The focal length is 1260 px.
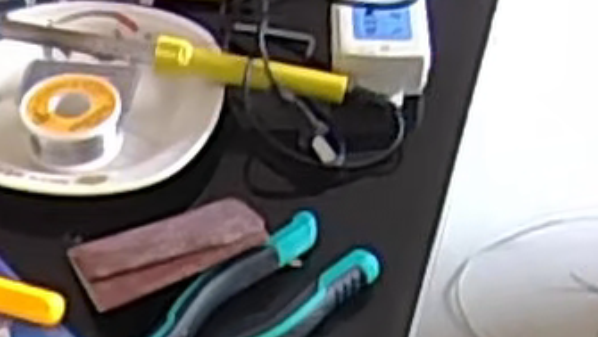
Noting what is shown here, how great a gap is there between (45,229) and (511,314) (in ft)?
1.96

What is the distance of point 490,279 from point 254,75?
539 millimetres

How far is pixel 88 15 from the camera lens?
0.75 m

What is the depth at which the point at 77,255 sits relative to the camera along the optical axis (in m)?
0.62

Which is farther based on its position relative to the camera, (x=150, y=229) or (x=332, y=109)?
(x=332, y=109)

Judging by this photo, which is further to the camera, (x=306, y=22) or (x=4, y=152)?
(x=306, y=22)

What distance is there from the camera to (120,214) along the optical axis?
655mm

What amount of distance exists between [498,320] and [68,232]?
0.58 m

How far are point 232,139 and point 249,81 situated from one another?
0.05m

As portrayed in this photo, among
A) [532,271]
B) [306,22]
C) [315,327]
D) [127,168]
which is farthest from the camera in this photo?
[532,271]

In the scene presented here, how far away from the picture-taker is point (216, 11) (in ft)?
2.59

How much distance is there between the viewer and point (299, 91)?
27.46 inches

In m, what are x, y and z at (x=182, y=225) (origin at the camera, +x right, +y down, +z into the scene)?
(-0.058, 0.028, 0.625)

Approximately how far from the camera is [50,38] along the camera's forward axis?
27.49 inches

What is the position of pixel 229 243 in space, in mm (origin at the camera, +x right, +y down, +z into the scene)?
(-34, 37, 612)

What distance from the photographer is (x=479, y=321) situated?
3.718 feet

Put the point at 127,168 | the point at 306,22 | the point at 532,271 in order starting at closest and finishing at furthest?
the point at 127,168
the point at 306,22
the point at 532,271

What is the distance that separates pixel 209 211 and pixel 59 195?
80mm

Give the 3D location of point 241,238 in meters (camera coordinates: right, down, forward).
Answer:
(-0.028, 0.034, 0.615)

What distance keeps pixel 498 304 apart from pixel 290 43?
47.4cm

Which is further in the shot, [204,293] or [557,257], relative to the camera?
[557,257]

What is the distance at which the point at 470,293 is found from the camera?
1.16 m

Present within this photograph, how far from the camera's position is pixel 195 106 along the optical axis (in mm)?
701
